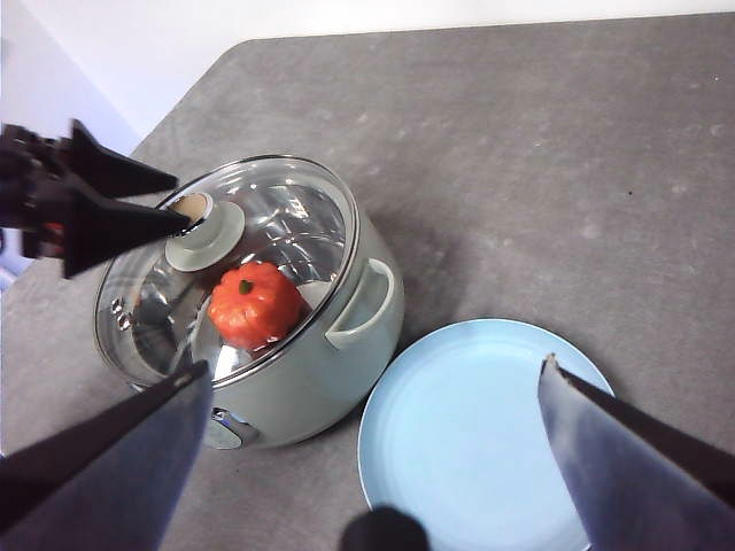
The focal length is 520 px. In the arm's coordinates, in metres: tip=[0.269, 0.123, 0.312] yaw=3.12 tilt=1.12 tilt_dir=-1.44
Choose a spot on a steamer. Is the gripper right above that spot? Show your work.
Steamer: at (288, 346)
Going straight down, the gripper lands: below the image
Gap right in the image ≈ -0.114 m
Gap up in the image ≈ 0.132 m
Image right, in the arm's axes = (cos(yaw), sin(yaw)) = (cos(3.12), sin(3.12)) = (-1.000, 0.022)
Image up, in the arm's axes = (-sin(yaw), cos(yaw)) = (-0.022, -1.000)
Move = gap right * image right + gap up * image up = -0.114 * (-1.000, 0.022) + 0.132 * (-0.022, -1.000) = (0.111, -0.135) m
Goal = tip + move = (0.269, 0.123) + (0.111, -0.135) = (0.380, -0.012) m
Length of the move = sqrt(0.111^2 + (-0.135)^2) = 0.175 m
Lined up (within 0.02 m)? 0.175 >= 0.02, so no
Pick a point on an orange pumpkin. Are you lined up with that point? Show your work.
Orange pumpkin: at (255, 303)
Going straight down, the gripper lands: below the image
Gap right in the image ≈ -0.169 m
Gap up in the image ≈ 0.206 m
Image right, in the arm's axes = (cos(yaw), sin(yaw)) = (cos(3.12), sin(3.12)) = (-1.000, 0.022)
Image up, in the arm's axes = (-sin(yaw), cos(yaw)) = (-0.022, -1.000)
Move = gap right * image right + gap up * image up = -0.169 * (-1.000, 0.022) + 0.206 * (-0.022, -1.000) = (0.164, -0.210) m
Goal = tip + move = (0.269, 0.123) + (0.164, -0.210) = (0.433, -0.087) m
Length of the move = sqrt(0.164^2 + (-0.210)^2) = 0.266 m
Lined up (within 0.02 m)? 0.266 >= 0.02, so no
